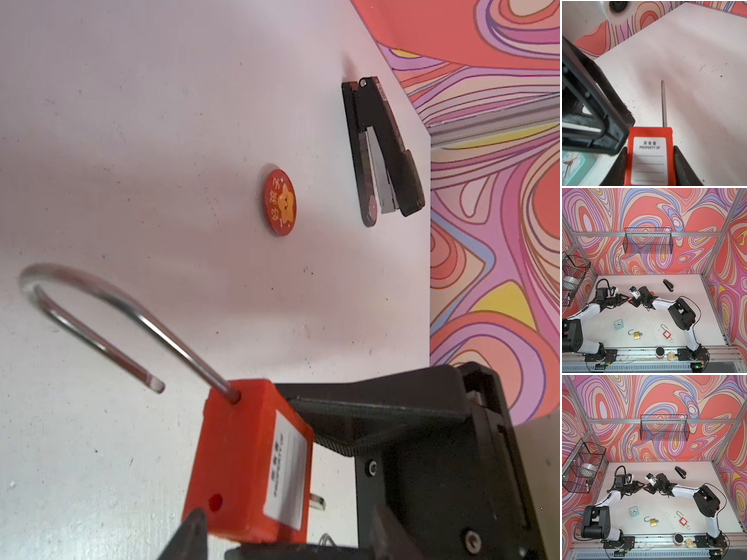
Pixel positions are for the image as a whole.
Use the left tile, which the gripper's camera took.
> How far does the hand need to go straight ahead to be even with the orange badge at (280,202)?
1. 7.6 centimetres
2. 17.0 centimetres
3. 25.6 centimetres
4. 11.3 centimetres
3
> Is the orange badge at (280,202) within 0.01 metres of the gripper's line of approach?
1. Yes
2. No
2
